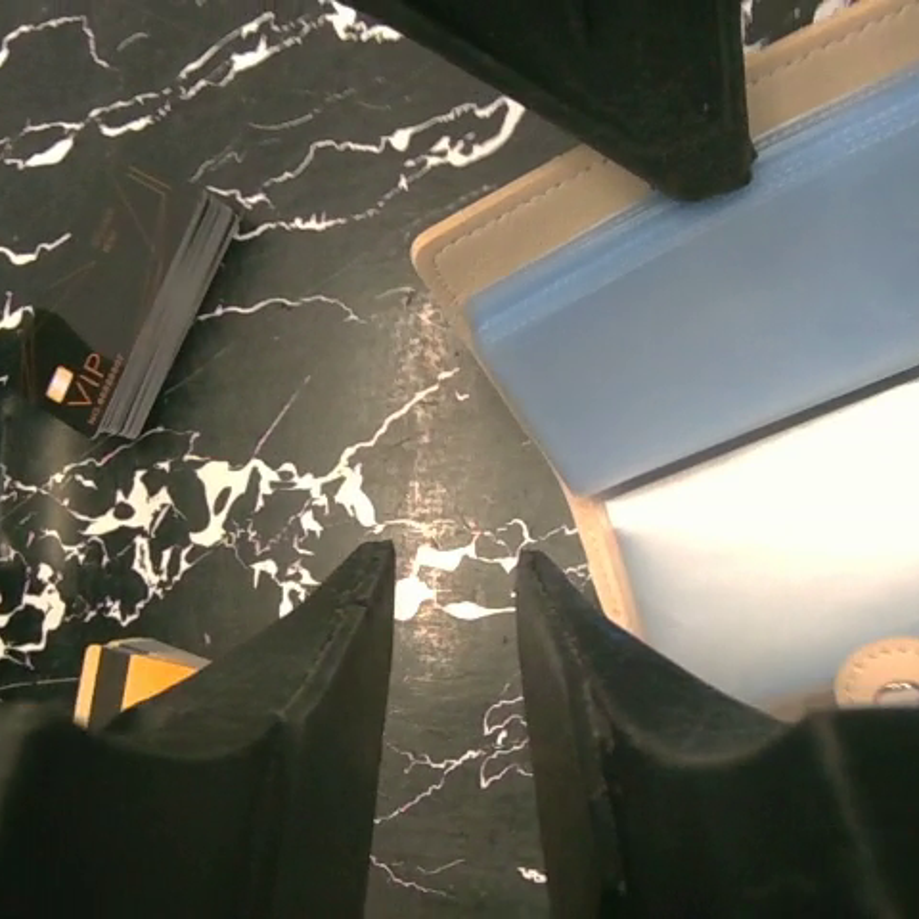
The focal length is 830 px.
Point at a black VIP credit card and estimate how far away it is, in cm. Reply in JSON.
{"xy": [115, 314], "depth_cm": 27.4}
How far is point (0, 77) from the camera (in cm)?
35.8
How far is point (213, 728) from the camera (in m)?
0.07
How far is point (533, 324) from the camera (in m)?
0.15
